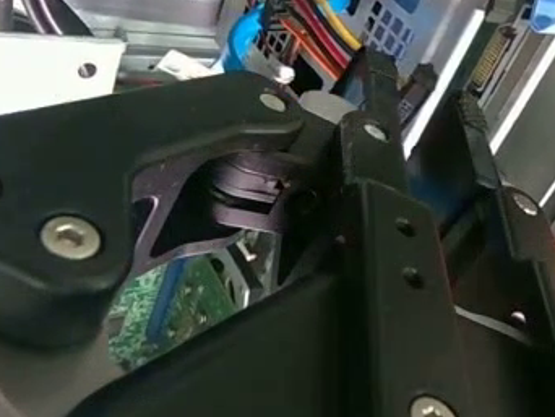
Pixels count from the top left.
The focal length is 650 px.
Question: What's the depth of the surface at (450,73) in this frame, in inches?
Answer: 8.0 in

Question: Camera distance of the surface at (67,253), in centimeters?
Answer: 7.0 cm

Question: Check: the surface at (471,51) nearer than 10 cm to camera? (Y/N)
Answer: N

